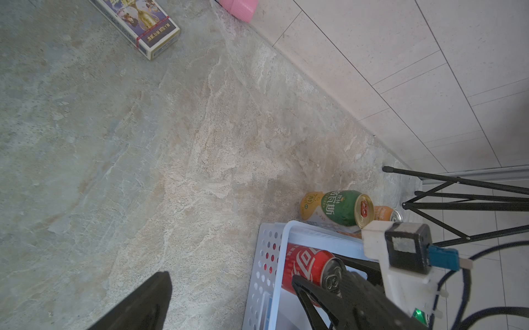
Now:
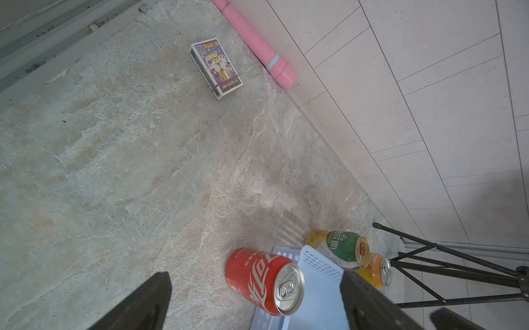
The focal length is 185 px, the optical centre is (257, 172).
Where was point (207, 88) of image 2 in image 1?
[130, 47]
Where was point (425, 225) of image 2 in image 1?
[446, 156]
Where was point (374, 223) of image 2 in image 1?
[384, 168]
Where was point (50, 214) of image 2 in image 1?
out of view
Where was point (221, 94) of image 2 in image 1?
[149, 50]
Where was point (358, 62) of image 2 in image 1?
out of view
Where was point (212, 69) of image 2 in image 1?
[126, 15]
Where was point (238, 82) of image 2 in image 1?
[171, 26]
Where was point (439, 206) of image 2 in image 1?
[463, 132]
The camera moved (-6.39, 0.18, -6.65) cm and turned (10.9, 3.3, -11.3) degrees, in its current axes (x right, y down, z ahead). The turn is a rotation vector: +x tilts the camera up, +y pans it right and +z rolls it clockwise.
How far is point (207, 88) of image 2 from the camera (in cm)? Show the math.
Same point in image 1: (130, 47)
Lens distortion: small, but non-square pixels can throw off triangulation
Depth by eye ~ 32.3 cm
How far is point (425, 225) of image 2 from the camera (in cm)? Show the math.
Same point in image 1: (446, 156)
Lens distortion: small
Without the rotation = (446, 156) rotated by (-10.9, -3.3, 11.3) degrees = (425, 226)
Disparity in y = 226 - 225 = 1 px, too small to triangulate
Depth by eye ~ 69.2 cm
